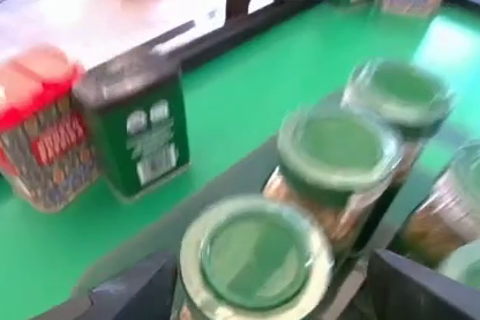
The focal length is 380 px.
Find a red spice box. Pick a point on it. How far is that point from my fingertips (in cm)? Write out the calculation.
Where the fingertips would meet: at (263, 268), depth ≈ 11.0 cm
Red spice box: at (12, 104), depth ≈ 19.2 cm
Forward = object depth − fingertip depth = 19.2 − 11.0 = 8.2 cm
Right of the fingertips ≈ -12.3 cm
Down from the fingertips ≈ -7.0 cm
Straight-line distance = √(forward² + right² + down²) = √(8.2² + (-12.3)² + (-7.0)²) = 16.4 cm
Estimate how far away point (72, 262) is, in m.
0.231
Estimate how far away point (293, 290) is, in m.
0.101
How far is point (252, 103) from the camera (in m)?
0.321
